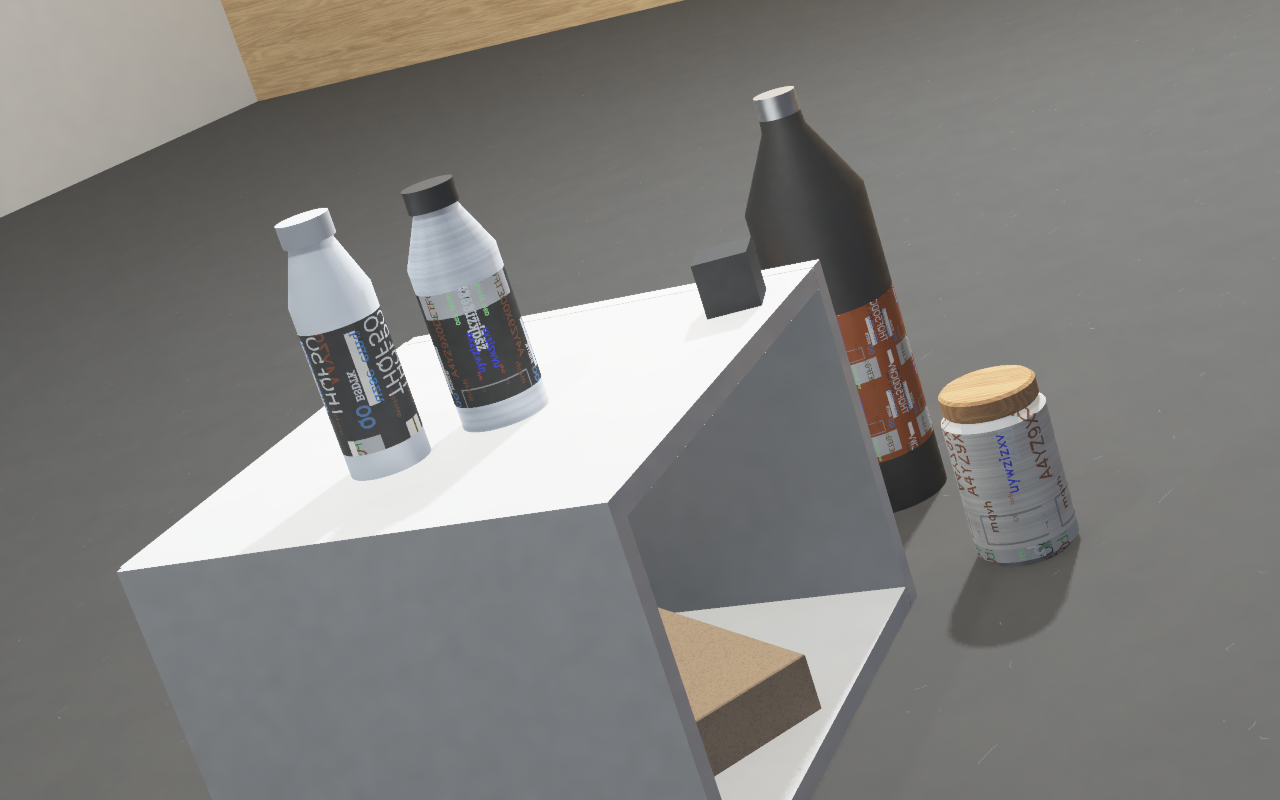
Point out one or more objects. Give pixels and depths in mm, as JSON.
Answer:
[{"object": "bottle", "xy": [470, 311], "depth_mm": 1100}]

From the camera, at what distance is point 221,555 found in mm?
1058

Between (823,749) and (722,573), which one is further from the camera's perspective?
(722,573)

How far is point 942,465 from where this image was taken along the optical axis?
4.876 feet

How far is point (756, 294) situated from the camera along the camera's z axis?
119.1cm

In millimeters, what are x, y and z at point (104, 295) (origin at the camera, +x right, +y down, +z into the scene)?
(-899, -175, 3383)

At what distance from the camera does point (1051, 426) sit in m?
1.299

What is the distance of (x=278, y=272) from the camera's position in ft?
10.152

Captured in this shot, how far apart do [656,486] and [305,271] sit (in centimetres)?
35.2

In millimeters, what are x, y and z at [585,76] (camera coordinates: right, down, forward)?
(-111, -656, 4089)

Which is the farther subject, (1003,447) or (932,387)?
(932,387)

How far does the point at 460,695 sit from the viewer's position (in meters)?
1.032

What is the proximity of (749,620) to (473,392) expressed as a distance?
0.307 meters

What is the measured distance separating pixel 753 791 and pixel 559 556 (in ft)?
0.728

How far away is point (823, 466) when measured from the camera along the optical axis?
4.232ft

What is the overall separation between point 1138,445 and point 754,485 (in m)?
0.309

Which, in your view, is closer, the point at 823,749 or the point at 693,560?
the point at 823,749

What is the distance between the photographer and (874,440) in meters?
1.444
